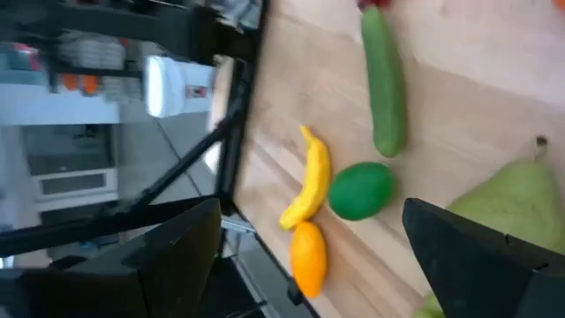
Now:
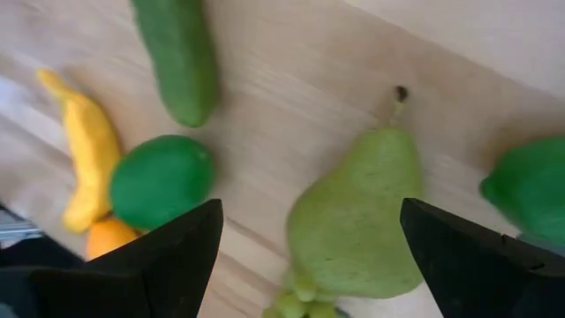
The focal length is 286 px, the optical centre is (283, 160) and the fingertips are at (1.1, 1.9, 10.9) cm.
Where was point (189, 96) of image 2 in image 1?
[390, 138]
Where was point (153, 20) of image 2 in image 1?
[380, 97]
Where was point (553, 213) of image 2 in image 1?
out of view
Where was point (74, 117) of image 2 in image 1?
[315, 151]
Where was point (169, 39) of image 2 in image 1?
[386, 106]
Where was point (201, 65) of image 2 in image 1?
[402, 121]
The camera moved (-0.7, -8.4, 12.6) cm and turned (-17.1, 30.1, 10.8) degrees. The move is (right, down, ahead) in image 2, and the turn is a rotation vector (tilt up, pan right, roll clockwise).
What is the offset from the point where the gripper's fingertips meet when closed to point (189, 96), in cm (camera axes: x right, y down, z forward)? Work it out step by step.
Same point in image 1: (390, 138)
Lens distortion: small
Without the rotation = (390, 138) rotated by (17.1, -30.1, -10.8) degrees = (222, 43)
Disparity in y = 43 - 96 = -53 px
Pixels from centre = 43 - 160 = -117 px
Depth = (focal length * move down - pixels from centre * move ahead) / disparity = (286 * (-8.4) - (-117) * 12.6) / (-53) = (-2402.4 - (-1474.2)) / (-53) = -928.2 / (-53) = 17.5 cm
Right of the camera = (x - centre x) * depth / focal length = (189 - 283) * 17.5 / 286 = -5.8 cm
Down from the camera = (y - centre y) * depth / focal length = (96 - 160) * 17.5 / 286 = -3.9 cm
From the fingertips = (right, down, depth) - fingertips = (-5.8, -3.9, 17.5) - (1.1, 1.9, 10.9) = (-6.9, -5.8, 6.6) cm
Is that point where the fingertips would close? no
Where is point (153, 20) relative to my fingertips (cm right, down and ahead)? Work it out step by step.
Same point in image 1: (380, 97)
Lens distortion: small
Without the rotation = (380, 97) rotated by (17.1, -30.1, -10.8) degrees = (204, -5)
Disparity in x = 204 - 153 = 51 px
Pixels from centre = 204 - 283 = -79 px
Depth = (focal length * move right - pixels from centre * move ahead) / disparity = (286 * (-0.7) - (-79) * 12.6) / 51 = (-200.2 - (-995.4)) / 51 = 795.2 / 51 = 15.6 cm
Right of the camera = (x - centre x) * depth / focal length = (153 - 283) * 15.6 / 286 = -7.1 cm
Down from the camera = (y - centre y) * depth / focal length = (20 - 160) * 15.6 / 286 = -7.6 cm
From the fingertips = (right, down, depth) - fingertips = (-7.1, -7.6, 15.6) - (1.1, 1.9, 10.9) = (-8.2, -9.5, 4.7) cm
Is that point where the fingertips would close? no
